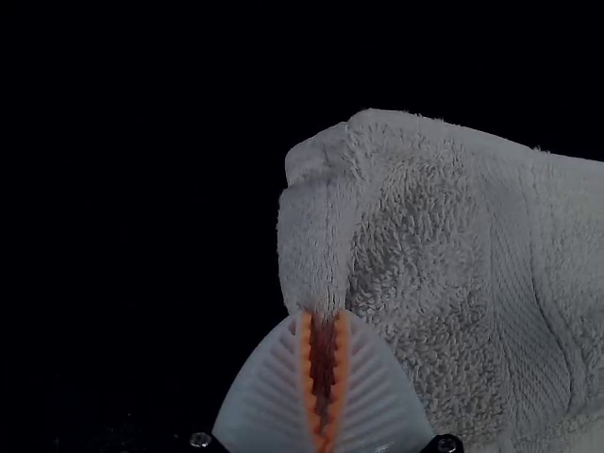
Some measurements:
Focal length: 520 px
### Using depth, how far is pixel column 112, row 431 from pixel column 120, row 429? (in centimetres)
0.3 centimetres.

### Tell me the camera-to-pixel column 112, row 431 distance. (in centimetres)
16.4 centimetres.

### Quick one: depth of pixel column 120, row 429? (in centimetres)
16.5 centimetres.

